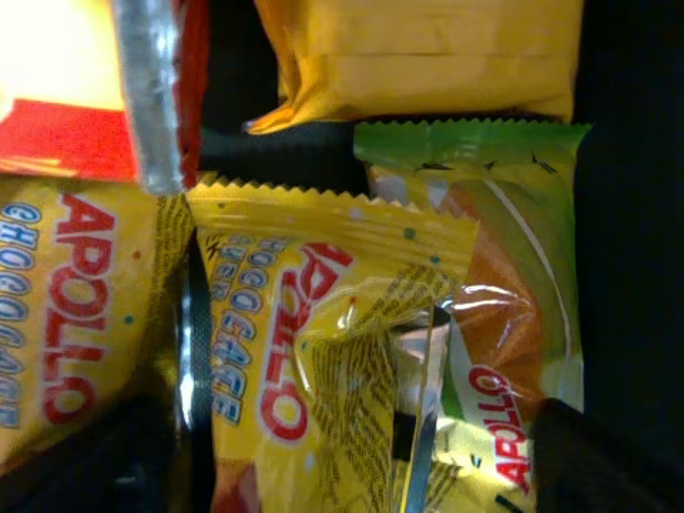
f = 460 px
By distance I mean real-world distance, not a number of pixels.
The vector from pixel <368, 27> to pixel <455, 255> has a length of 4.3 cm.
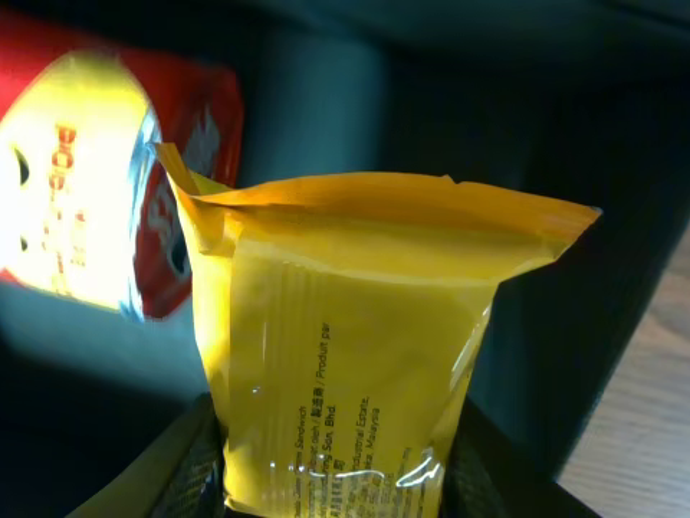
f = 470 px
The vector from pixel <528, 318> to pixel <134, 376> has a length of 14.4 cm.
